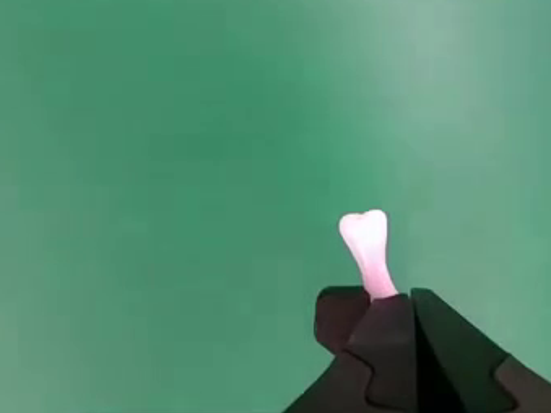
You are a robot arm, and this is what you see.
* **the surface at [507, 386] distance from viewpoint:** 6.1 centimetres.
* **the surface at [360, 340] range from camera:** 7.7 centimetres.
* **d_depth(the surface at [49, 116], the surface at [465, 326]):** 12.8 centimetres.
